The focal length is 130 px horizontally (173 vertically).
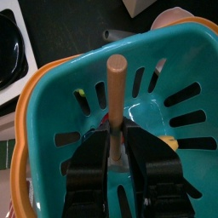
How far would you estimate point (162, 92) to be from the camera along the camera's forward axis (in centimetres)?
25.5

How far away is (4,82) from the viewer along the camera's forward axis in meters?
0.234

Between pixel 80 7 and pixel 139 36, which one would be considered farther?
pixel 80 7

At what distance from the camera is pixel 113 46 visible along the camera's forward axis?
5.82 inches

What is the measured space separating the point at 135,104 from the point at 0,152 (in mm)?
256

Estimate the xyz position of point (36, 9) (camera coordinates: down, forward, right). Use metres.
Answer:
(-0.165, 0.296, -0.164)

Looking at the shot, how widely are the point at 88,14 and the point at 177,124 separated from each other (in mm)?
257

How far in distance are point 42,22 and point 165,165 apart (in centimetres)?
32.7

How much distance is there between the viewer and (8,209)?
0.753 ft

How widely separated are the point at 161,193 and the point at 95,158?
0.038 metres

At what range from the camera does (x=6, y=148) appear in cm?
24.0

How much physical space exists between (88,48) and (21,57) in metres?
0.124

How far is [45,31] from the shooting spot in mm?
289

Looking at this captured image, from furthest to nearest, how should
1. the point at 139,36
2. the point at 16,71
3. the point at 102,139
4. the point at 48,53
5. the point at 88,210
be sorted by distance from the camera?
the point at 48,53, the point at 16,71, the point at 139,36, the point at 102,139, the point at 88,210

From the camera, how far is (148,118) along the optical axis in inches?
10.34

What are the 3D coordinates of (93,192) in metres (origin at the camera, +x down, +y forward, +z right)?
(0.033, 0.071, -0.009)

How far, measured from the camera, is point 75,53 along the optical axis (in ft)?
0.923

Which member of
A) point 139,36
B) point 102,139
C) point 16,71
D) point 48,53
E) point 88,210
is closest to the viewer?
point 88,210

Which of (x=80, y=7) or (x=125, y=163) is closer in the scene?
(x=125, y=163)

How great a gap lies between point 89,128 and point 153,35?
0.547ft

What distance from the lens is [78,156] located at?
79mm

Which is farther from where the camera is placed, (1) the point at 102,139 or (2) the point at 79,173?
(1) the point at 102,139

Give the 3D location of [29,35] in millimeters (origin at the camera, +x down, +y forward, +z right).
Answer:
(-118, 286, -174)
